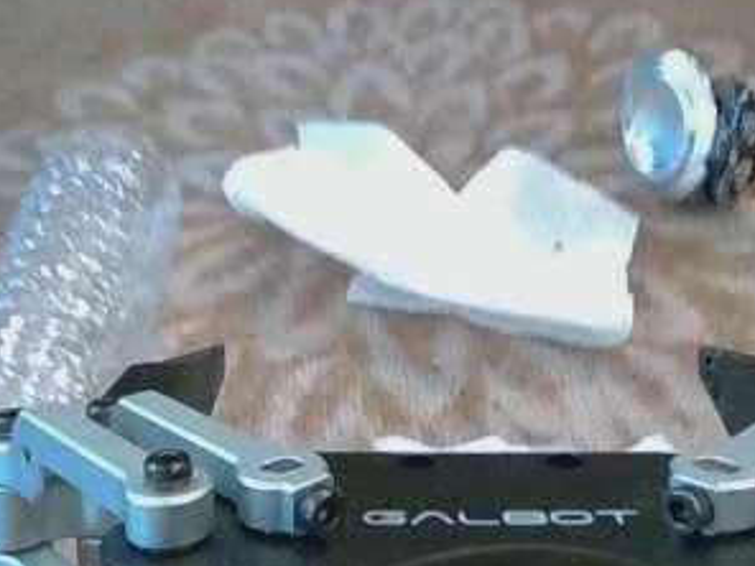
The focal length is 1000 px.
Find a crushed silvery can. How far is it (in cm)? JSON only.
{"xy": [697, 128], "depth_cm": 41.6}
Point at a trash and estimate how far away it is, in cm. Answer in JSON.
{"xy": [526, 251], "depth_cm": 40.3}
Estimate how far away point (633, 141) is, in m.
0.454
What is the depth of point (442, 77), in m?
0.562
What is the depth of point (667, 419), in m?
0.346
